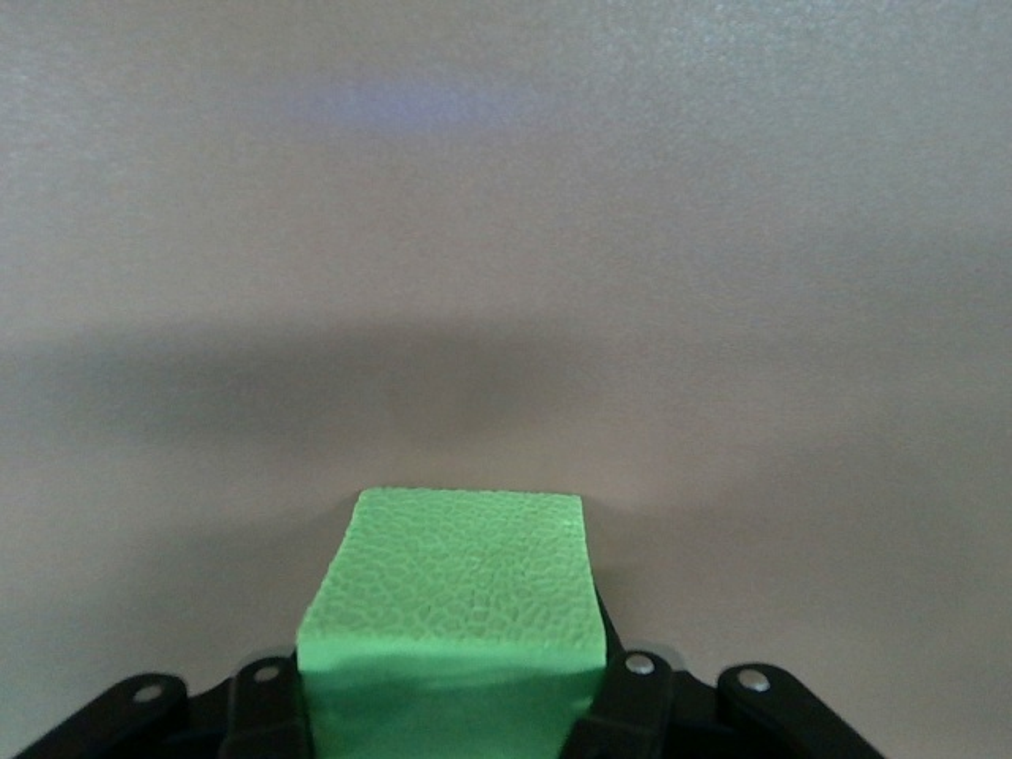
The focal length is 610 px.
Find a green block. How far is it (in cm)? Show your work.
Location: (451, 633)
Endpoints: (302, 623), (601, 623)
Span in the image = 601 − 302 = 299 px
Real span ≈ 5.5 cm
Distance = focal length × real span ÷ span in the image = 610 × 5.5 ÷ 299 = 11.2 cm
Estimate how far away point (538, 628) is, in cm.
11.3
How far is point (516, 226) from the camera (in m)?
0.141
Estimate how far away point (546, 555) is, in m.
0.134
